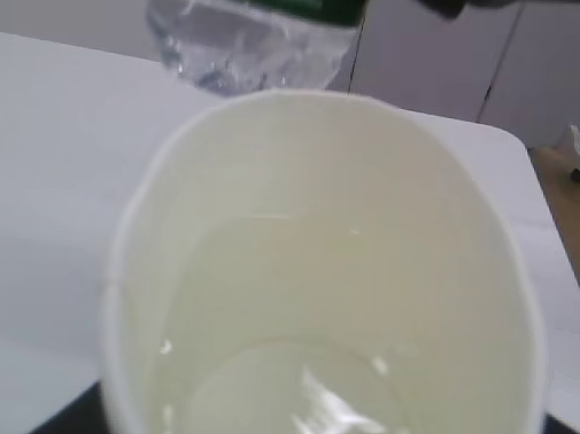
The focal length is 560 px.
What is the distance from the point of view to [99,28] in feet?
3.02

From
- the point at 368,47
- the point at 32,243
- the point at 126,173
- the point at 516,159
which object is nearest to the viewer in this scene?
the point at 32,243

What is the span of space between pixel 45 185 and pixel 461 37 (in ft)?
4.40

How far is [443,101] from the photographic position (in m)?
1.58

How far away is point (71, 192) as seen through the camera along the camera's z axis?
344 mm

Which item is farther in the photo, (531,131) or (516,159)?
(531,131)

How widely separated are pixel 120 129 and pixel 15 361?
0.685ft

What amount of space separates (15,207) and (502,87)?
5.015ft

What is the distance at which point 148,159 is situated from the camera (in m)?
0.39

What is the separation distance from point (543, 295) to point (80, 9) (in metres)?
0.79

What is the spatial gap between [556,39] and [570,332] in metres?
1.46

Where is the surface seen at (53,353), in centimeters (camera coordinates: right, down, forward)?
(-10.4, 6.0, 25.1)

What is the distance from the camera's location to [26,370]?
242mm

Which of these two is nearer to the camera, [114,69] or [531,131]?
[114,69]

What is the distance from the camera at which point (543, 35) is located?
1523 millimetres

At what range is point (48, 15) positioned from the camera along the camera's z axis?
0.79m

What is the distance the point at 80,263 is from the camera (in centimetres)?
29.8

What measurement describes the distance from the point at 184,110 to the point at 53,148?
0.11m

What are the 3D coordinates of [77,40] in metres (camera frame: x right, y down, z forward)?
(-0.327, -0.271, 0.875)

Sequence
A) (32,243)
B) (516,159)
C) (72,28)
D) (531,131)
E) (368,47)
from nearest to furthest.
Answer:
(32,243) → (516,159) → (72,28) → (368,47) → (531,131)

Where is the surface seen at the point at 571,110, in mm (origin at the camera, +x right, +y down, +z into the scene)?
(842, -318, 1709)

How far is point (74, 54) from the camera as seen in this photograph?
0.50m

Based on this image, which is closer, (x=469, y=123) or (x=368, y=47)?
(x=469, y=123)
